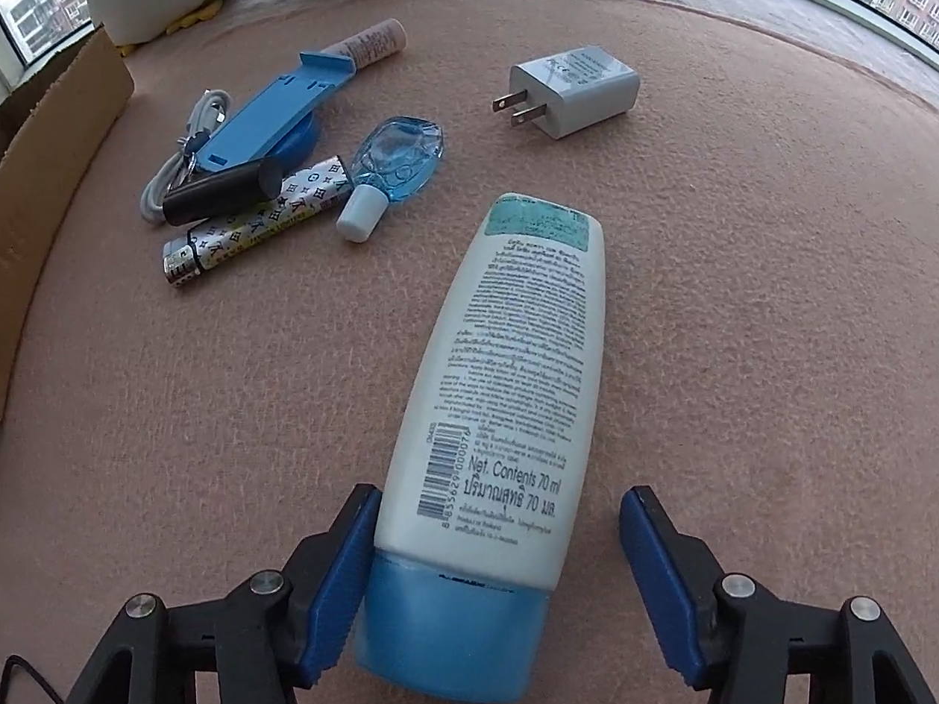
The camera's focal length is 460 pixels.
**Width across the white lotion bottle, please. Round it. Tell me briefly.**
The width of the white lotion bottle is 0.04 meters.

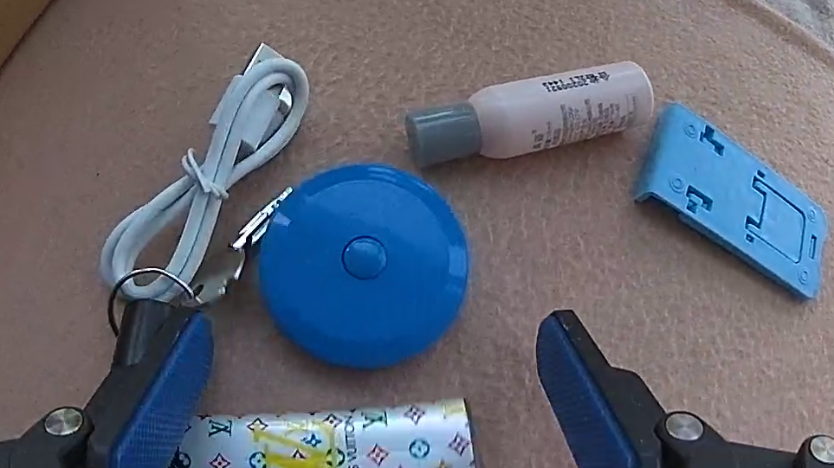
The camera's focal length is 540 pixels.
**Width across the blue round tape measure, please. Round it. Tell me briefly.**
The width of the blue round tape measure is 0.05 meters.

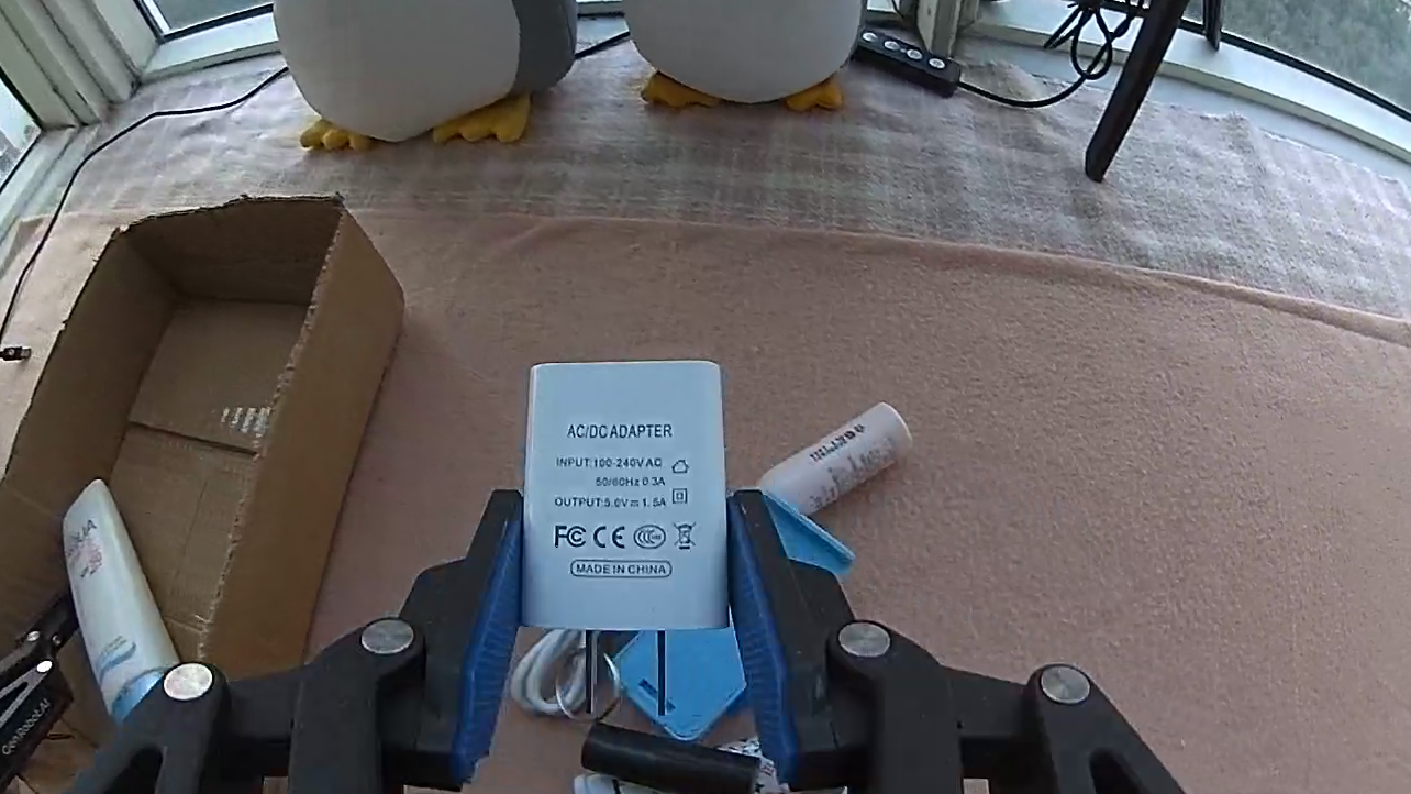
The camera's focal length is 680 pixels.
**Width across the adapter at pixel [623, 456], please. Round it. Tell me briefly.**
The width of the adapter at pixel [623, 456] is 0.03 meters.

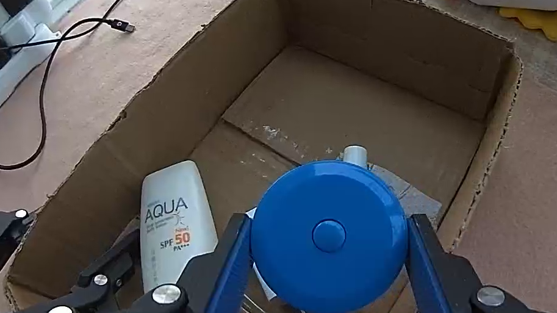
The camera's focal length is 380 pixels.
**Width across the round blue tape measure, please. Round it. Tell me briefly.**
The width of the round blue tape measure is 0.05 meters.

